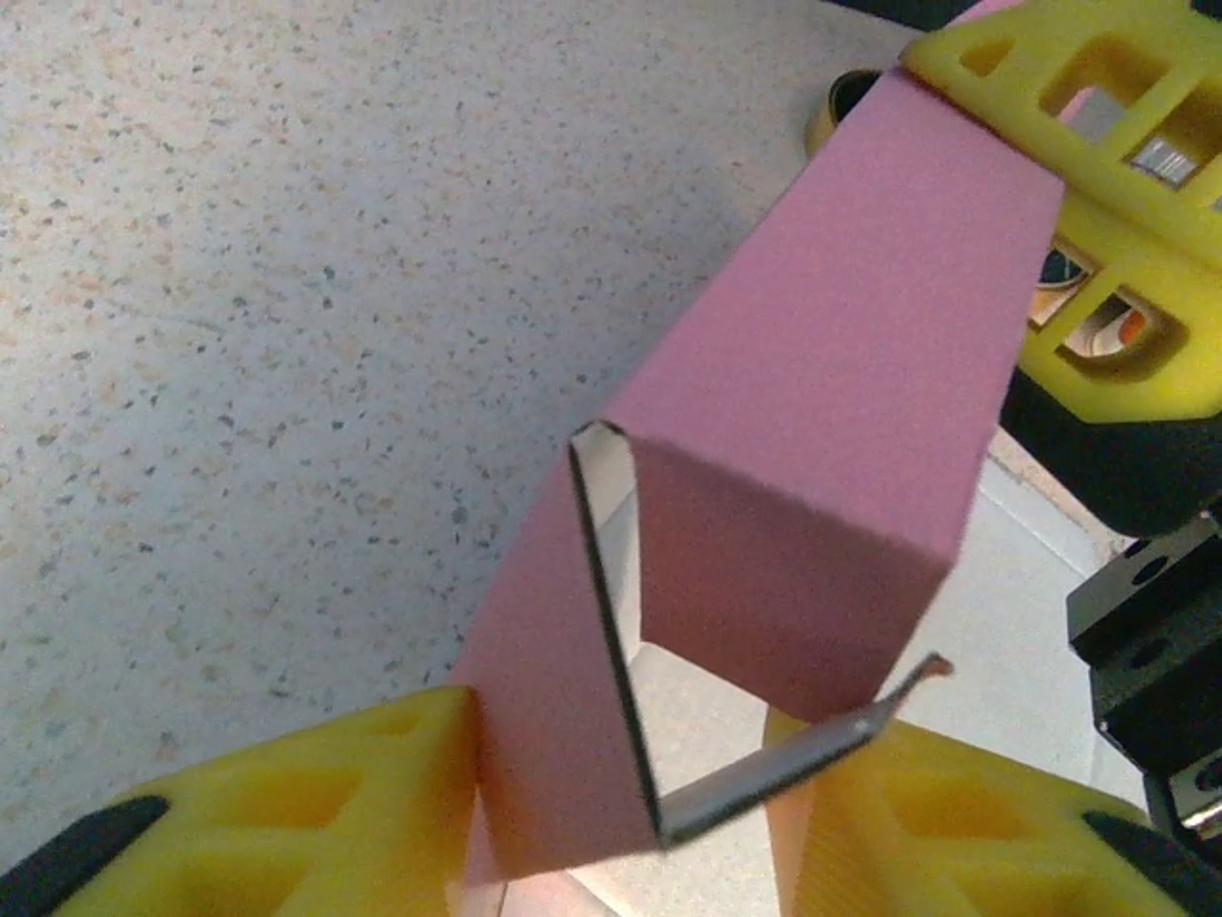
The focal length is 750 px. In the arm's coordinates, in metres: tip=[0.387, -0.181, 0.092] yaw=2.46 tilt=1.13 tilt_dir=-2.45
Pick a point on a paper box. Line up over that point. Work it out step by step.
Paper box: at (802, 430)
Where the gripper would land: (620, 730)
Gap right in the picture ≈ -0.007 m (measured parallel to the ground, though from here the point appears right of the landing spot)
Gap up in the picture ≈ 0.009 m
Picture right, in the arm's axes = (cos(yaw), sin(yaw)) = (cos(2.46), sin(2.46)) = (-0.777, 0.630)
Picture up, in the arm's axes = (-sin(yaw), cos(yaw)) = (-0.630, -0.777)
Move = gap right · picture right + gap up · picture up = -0.007 · (-0.777, 0.630) + 0.009 · (-0.630, -0.777) = (0.000, -0.011) m
Goal = tip + move = (0.387, -0.181) + (0.000, -0.011) = (0.387, -0.192) m
Length of the move = √(0.000² + (-0.011)²) = 0.011 m
Lined up to begin with (within 0.02 m)? 0.011 < 0.02, so yes
